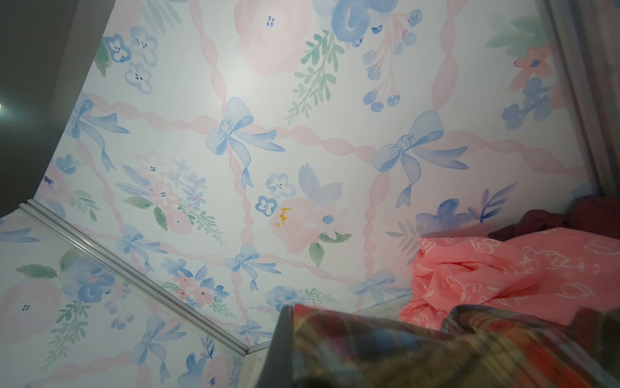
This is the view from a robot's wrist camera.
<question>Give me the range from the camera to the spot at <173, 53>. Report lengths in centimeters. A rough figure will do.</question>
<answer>43 cm</answer>
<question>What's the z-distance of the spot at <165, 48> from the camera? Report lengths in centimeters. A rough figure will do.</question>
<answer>43 cm</answer>
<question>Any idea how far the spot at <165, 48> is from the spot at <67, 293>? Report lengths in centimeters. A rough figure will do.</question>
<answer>75 cm</answer>
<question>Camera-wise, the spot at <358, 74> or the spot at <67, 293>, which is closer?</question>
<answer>the spot at <358, 74></answer>
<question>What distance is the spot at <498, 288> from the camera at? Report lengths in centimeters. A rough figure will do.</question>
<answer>37 cm</answer>
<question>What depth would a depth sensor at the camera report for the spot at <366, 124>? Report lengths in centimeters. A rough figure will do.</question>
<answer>44 cm</answer>
